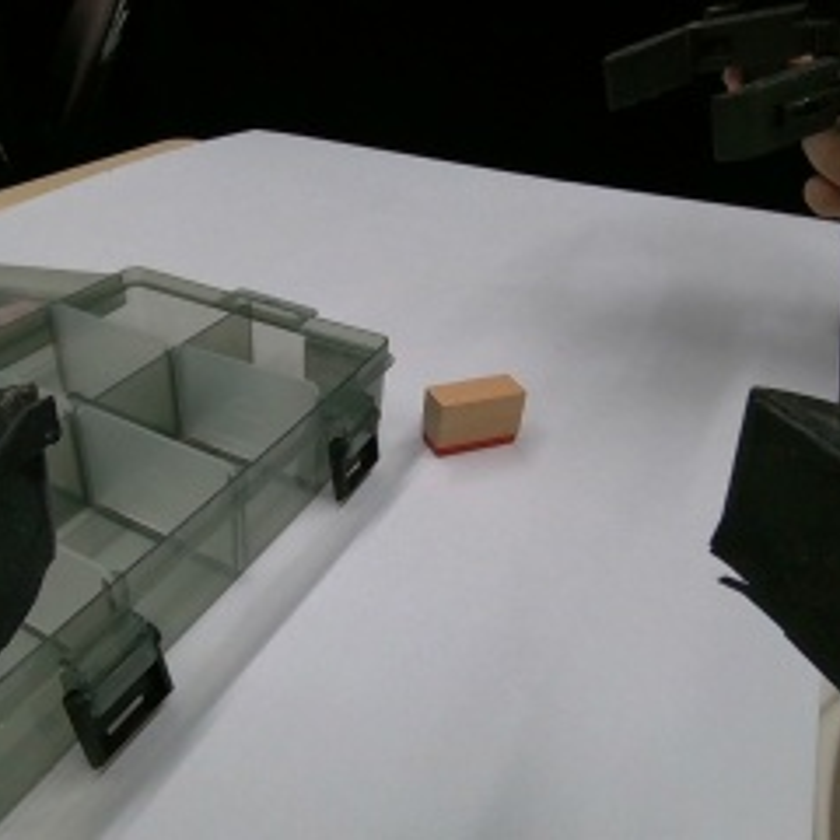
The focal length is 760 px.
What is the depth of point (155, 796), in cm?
17.9
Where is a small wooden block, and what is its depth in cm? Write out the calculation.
Position in the image: (477, 407)
Endpoints: (426, 422), (522, 406)
Apparent size = sqrt((522 - 426)**2 + (422 - 406)**2) = 97 px
Physical size ~ 3.9 cm
Distance from the camera = focal length * physical size / apparent size = 760 * 3.9 / 97 = 30.6 cm
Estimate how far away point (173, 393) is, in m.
0.28
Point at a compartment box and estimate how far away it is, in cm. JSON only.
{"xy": [211, 386], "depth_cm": 27.7}
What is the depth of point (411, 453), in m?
0.30
